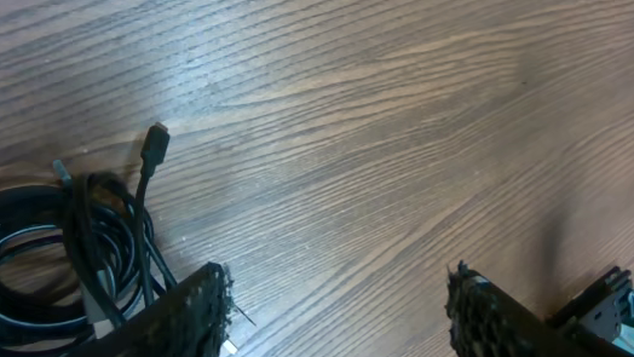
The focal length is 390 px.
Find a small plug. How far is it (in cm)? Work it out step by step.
Location: (156, 139)
Edges: (146, 175), (162, 123)
Apparent span = √((162 − 146)² + (175 − 123)²) = 54 px
Physical span ≈ 3.7 cm
Depth = focal length × physical span / apparent span = 390 × 3.7 / 54 = 26.7 cm
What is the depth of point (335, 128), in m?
0.331
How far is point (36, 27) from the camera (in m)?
0.234
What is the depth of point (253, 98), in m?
0.297
